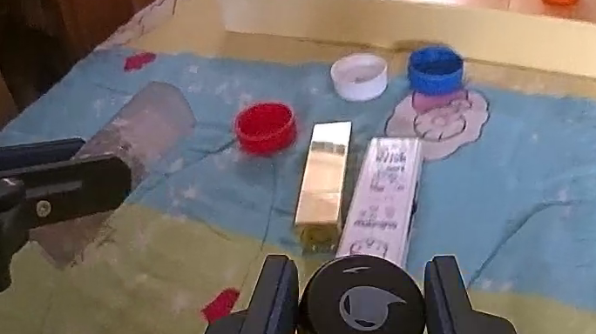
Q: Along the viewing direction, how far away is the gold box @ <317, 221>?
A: 201 millimeters
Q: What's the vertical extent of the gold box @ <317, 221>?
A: 15 millimeters
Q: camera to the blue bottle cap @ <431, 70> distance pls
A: 296 millimeters
